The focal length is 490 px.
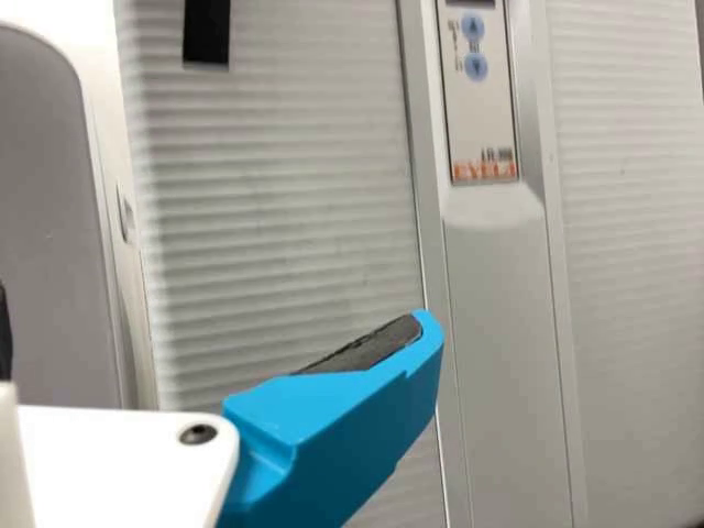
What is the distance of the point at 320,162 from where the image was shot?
0.694 ft

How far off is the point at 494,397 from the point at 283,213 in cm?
12.9

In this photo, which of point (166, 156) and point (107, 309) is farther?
point (107, 309)

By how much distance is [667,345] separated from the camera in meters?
0.259

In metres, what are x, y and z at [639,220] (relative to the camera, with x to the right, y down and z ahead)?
(0.147, -0.022, 0.255)

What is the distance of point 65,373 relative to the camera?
24.9 cm

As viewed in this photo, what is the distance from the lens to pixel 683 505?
264mm

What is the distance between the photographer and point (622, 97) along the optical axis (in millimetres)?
252

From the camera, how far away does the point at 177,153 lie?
196 mm

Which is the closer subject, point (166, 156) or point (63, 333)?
point (166, 156)

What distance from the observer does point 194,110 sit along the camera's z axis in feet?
0.648

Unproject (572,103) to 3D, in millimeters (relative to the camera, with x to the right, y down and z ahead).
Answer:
(108, -78, 244)

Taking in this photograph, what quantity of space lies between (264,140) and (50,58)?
134 mm

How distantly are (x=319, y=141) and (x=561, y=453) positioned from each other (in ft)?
0.612

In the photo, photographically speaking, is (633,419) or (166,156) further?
(633,419)

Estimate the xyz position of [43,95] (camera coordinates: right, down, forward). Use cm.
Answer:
(-15.5, -8.5, 25.0)

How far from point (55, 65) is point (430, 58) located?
0.613 feet

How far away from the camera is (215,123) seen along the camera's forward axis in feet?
0.656

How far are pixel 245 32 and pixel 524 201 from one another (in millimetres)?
144

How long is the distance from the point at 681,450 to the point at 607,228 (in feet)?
0.414

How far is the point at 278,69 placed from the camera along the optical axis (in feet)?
0.678
